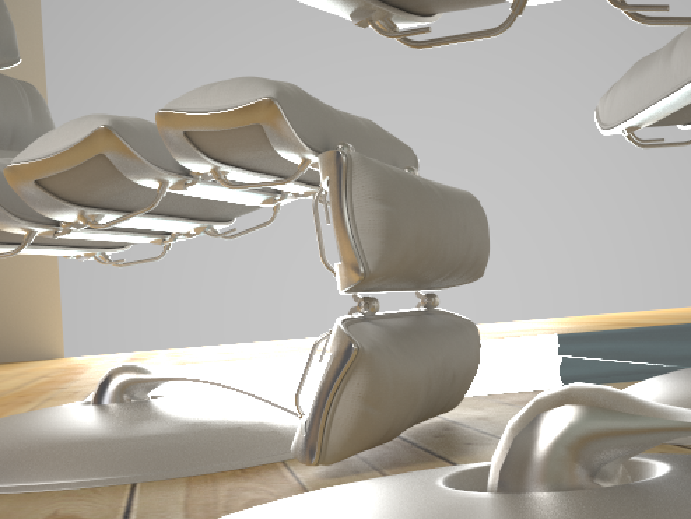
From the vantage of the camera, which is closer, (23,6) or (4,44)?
(4,44)

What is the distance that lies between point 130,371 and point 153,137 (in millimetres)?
319

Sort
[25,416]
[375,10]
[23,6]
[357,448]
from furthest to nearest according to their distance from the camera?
[23,6]
[25,416]
[357,448]
[375,10]

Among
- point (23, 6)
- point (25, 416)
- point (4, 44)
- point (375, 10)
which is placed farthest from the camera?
point (23, 6)

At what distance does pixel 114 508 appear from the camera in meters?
1.07

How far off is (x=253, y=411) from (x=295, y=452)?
0.85ft

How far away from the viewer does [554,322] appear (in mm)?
6215

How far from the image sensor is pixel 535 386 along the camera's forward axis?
2051 millimetres

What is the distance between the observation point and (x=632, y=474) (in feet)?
2.05

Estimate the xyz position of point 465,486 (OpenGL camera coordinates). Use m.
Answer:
(0.06, -0.12, -0.63)

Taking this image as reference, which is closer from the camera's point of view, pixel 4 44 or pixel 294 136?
pixel 294 136

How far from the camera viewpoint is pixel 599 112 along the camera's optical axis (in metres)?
1.62

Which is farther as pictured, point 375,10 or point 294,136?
point 294,136

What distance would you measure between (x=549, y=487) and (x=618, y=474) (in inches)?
2.0

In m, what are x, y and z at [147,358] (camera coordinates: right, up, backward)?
(-0.86, -0.43, -5.42)

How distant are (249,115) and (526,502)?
68 cm

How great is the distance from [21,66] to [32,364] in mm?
1797

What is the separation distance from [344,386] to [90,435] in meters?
0.32

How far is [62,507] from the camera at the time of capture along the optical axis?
3.62ft

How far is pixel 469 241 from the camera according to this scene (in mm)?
1439

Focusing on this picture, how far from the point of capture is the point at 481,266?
1.57 m

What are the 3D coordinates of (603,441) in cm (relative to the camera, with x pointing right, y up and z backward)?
(12, -8, -57)

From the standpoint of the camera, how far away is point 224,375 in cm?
331
